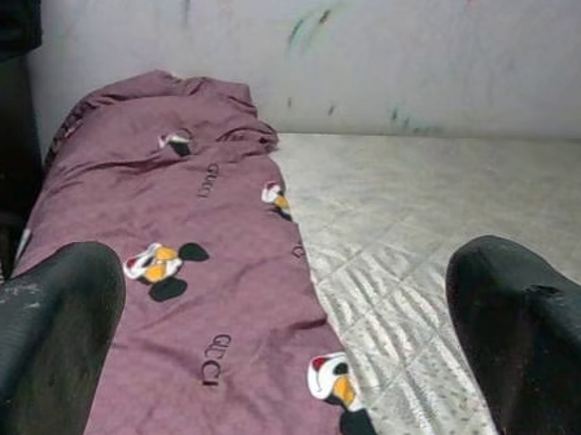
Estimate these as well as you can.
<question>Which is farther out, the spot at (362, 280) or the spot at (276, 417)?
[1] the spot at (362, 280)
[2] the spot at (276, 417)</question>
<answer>1</answer>
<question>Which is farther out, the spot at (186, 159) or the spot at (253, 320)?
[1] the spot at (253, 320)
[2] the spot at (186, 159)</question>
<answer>2</answer>
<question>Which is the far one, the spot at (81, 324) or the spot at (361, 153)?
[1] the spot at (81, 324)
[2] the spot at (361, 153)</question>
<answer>2</answer>
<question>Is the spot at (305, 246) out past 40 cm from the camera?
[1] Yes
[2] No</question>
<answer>1</answer>
